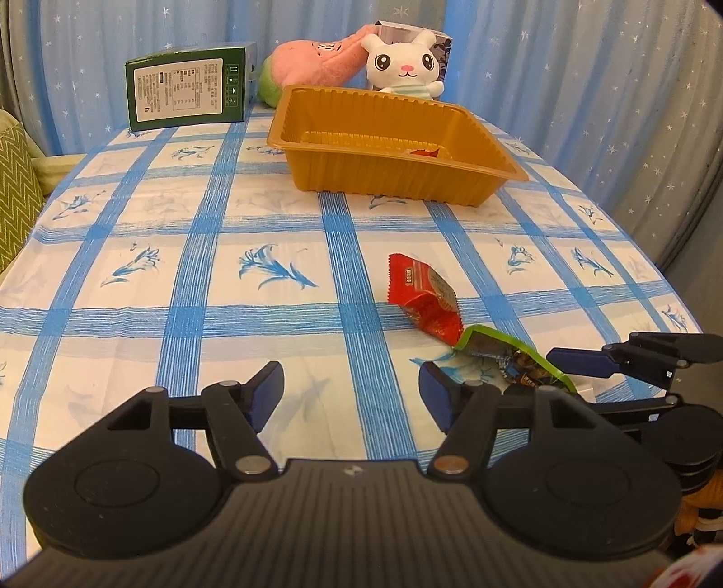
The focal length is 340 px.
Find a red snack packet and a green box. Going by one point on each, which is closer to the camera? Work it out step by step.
Red snack packet: at (418, 288), depth ≈ 20.6 cm
Green box: at (174, 86), depth ≈ 40.7 cm
Depths: 20.6 < 40.7
Closer to the camera: red snack packet
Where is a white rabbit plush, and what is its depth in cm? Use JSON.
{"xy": [400, 68], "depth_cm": 45.4}
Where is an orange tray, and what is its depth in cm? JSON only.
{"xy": [330, 133], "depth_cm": 44.7}
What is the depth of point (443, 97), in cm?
76.7
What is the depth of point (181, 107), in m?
0.434
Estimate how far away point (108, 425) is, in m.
0.063
